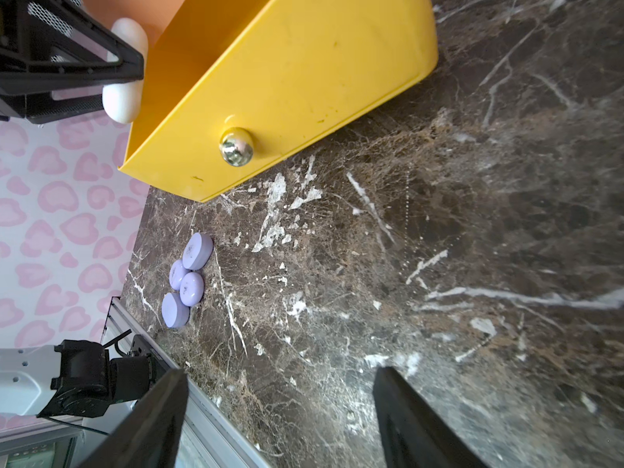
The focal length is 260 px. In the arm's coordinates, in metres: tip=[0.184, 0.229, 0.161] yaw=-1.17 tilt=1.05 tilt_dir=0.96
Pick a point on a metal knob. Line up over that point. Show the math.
Metal knob: at (236, 142)
Where the gripper would land: (415, 363)
Gap right in the image ≈ -0.039 m
Gap up in the image ≈ 0.124 m
Image right, in the arm's axes = (cos(yaw), sin(yaw)) = (cos(-1.17), sin(-1.17)) = (0.390, -0.921)
Image up, in the arm's axes = (-sin(yaw), cos(yaw)) = (0.921, 0.390)
Move = gap right * image right + gap up * image up = -0.039 * (0.390, -0.921) + 0.124 * (0.921, 0.390) = (0.099, 0.084) m
New position = tip + move = (0.184, 0.229) + (0.099, 0.084) = (0.283, 0.313) m
Distance to move = sqrt(0.099^2 + 0.084^2) = 0.130 m
Already lined up (within 0.02 m)? 0.130 >= 0.02, so no
